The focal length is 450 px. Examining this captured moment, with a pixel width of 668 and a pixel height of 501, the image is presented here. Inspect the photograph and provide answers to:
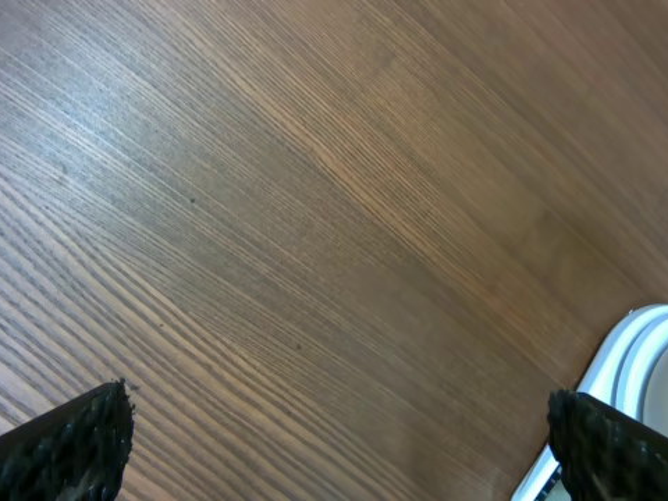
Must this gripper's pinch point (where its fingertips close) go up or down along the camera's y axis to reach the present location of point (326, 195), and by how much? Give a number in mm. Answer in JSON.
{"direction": "up", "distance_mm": 70}

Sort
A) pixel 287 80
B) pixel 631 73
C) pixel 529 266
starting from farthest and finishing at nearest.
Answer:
pixel 631 73 > pixel 529 266 > pixel 287 80

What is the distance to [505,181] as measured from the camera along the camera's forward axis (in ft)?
1.10

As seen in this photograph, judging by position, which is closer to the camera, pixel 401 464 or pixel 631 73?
pixel 401 464

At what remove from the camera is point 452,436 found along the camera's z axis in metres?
0.31

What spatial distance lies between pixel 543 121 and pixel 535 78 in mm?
35

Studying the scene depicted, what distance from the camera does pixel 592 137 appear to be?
1.190ft

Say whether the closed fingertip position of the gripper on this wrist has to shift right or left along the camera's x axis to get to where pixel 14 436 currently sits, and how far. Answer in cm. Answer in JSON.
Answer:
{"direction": "left", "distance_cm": 5.1}

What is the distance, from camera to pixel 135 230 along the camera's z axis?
262 millimetres

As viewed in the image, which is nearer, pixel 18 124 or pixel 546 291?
pixel 18 124

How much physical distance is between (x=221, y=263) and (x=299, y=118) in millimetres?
105

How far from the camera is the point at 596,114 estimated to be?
365 millimetres

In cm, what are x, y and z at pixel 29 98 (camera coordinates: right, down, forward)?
(-16.6, -8.3, 25.1)

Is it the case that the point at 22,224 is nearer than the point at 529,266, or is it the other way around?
the point at 22,224

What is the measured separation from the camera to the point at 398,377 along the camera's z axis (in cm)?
30.1

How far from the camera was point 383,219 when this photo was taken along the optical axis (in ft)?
1.00

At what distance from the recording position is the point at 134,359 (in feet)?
0.84

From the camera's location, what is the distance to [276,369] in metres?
0.28

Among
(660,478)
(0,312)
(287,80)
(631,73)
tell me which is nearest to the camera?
(660,478)

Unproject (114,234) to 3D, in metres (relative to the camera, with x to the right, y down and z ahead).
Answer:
(-0.124, -0.009, 0.259)

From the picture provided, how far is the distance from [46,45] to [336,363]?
0.25 m

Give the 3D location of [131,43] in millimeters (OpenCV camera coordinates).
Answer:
(-118, -121, 268)

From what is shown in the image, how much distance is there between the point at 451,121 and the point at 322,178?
0.11 meters

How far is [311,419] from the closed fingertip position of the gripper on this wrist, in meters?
0.20

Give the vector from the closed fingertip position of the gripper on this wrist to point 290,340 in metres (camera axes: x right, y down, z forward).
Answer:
(-0.030, 0.022, 0.188)

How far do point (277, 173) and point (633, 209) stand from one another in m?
0.30

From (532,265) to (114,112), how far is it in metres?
0.30
